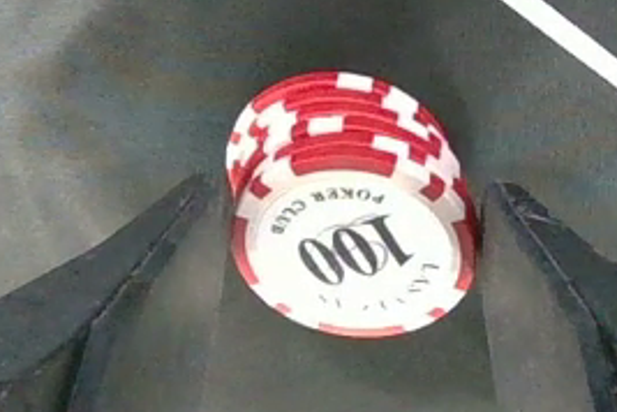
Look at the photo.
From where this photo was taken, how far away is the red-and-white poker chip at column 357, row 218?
The camera is 140 mm from the red-and-white poker chip at column 357, row 218.

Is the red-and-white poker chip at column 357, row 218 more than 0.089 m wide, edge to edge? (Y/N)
N

